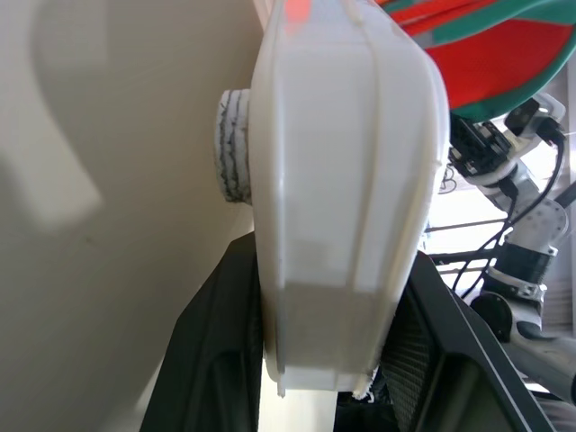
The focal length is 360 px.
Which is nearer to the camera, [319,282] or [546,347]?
[319,282]

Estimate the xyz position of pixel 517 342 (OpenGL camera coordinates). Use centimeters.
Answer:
(25.4, -13.9, -38.9)

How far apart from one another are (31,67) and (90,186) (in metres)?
0.024

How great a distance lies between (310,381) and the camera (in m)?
0.085

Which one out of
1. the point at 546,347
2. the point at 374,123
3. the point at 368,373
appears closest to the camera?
the point at 374,123

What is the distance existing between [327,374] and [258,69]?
0.067m

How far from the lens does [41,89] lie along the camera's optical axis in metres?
0.067

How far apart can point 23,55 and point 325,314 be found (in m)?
0.073

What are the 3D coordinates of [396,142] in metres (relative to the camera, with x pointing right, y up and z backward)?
(0.017, 0.012, -0.056)

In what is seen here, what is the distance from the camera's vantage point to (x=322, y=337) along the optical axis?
0.071 m

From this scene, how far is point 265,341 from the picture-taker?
0.076m

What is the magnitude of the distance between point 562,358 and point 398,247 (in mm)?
426

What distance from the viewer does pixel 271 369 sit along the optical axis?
8.3cm

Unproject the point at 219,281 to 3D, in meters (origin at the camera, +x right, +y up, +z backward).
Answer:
(-0.013, -0.013, -0.069)

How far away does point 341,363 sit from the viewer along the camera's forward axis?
7.8 cm

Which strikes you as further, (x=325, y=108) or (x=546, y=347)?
(x=546, y=347)

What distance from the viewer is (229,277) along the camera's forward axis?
0.070m

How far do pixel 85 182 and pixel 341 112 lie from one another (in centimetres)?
5.4

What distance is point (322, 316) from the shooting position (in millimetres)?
67

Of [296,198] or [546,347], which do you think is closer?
[296,198]

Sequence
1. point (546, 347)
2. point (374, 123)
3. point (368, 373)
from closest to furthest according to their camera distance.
point (374, 123) < point (368, 373) < point (546, 347)

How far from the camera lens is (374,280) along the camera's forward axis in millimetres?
62

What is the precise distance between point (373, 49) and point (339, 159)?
0.021 metres
